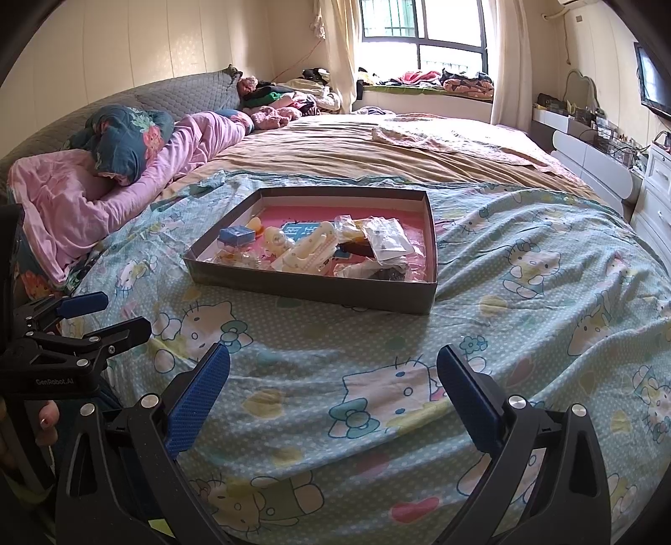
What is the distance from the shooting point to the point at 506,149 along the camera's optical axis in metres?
0.70

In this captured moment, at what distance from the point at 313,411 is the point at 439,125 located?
1370 mm

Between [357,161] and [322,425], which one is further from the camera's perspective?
[357,161]

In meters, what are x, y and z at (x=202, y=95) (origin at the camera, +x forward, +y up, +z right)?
(1.396, 1.353, -0.980)

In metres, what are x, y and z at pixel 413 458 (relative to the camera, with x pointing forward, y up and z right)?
(0.131, -0.119, 0.052)

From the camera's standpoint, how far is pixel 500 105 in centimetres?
173.4

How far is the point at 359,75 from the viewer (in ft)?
7.16

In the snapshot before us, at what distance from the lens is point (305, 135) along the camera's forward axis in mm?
1052

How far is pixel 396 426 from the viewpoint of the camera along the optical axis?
0.15 m

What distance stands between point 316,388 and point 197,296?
0.641 feet

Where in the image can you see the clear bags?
(384, 239)

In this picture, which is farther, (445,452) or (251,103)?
(251,103)

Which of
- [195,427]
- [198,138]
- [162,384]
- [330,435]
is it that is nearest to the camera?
[195,427]

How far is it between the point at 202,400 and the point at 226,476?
12.8 centimetres

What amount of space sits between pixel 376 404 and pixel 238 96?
2.42 metres

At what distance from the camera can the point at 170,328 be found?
24.7 centimetres

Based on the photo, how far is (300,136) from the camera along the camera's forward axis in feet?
3.49

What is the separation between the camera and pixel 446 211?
15.22 inches
